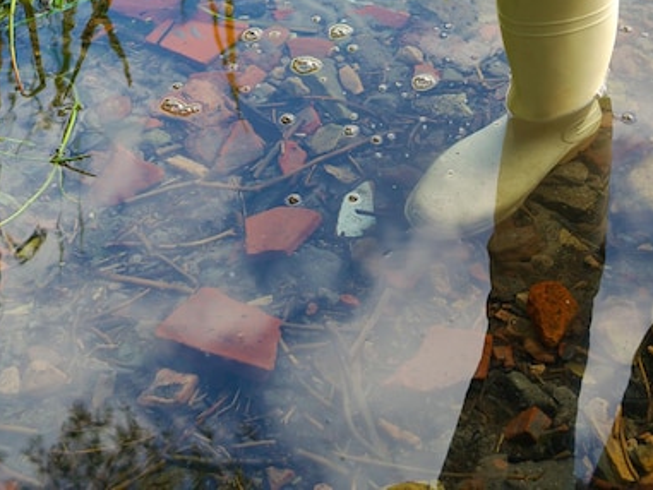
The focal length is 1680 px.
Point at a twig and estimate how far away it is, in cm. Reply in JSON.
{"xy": [146, 281], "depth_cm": 165.9}
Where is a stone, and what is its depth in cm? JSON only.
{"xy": [223, 329], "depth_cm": 161.0}
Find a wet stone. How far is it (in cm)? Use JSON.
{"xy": [444, 105], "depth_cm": 185.1}
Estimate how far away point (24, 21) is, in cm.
197.1
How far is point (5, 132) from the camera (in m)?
1.82
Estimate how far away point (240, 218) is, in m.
1.73
